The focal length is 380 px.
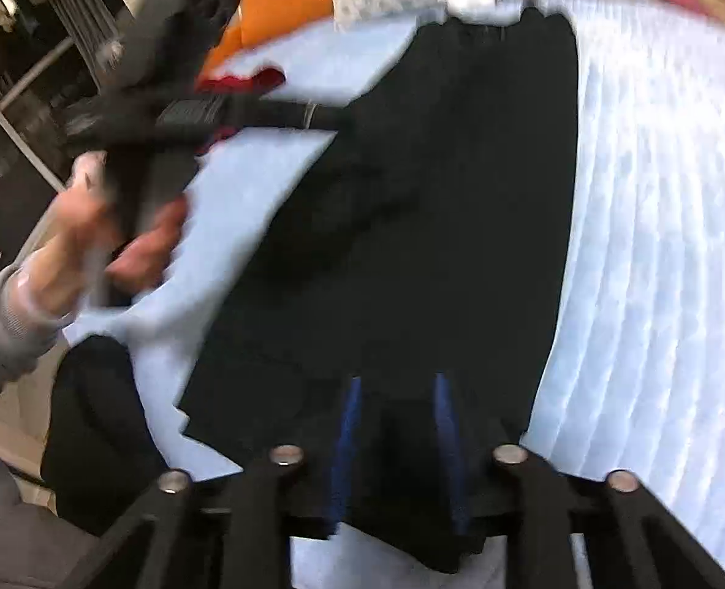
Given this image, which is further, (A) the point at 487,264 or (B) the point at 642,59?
(B) the point at 642,59

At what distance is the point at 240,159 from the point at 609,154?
1.796 ft

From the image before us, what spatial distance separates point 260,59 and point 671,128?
1.185 m

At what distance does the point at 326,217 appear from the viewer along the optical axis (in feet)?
1.017

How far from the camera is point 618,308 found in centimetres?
18.0

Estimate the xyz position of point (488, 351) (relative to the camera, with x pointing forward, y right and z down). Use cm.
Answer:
(19.5, 6.8, 3.1)

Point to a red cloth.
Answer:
[244,83]

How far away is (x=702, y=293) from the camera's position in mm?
156

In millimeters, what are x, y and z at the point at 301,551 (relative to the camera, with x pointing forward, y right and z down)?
(180, -39, 148)

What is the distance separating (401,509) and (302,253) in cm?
20.6

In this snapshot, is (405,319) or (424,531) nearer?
(424,531)

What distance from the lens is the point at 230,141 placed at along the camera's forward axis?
66.4cm

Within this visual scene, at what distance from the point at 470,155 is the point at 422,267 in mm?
111

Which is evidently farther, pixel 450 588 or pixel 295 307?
pixel 295 307

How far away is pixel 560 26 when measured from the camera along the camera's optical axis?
1.264 ft

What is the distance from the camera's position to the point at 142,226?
15.8 cm

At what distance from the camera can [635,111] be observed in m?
0.256

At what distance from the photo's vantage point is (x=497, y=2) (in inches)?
22.89
